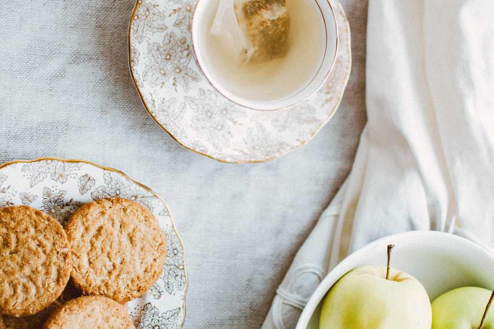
* **depth reading for the round cookie at (x=18, y=259) (millimeters):** 439
* **camera depth of the apple stem at (x=484, y=314) (millimeters):** 440
* **the round cookie at (x=18, y=259) to the apple stem at (x=484, y=314) straight line (millimeters):** 286
